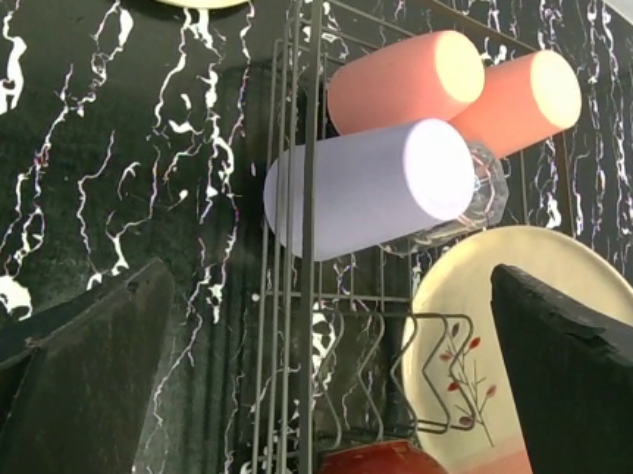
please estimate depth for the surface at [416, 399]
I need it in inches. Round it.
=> Approximately 18 in
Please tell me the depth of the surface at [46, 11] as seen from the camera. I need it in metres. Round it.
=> Approximately 0.36 m
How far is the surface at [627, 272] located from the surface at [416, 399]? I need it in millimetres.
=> Approximately 434 mm
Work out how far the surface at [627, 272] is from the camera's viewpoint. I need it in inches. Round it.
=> Approximately 28 in
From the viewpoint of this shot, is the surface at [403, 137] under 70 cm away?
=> Yes
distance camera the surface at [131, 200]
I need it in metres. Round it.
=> Approximately 0.38 m
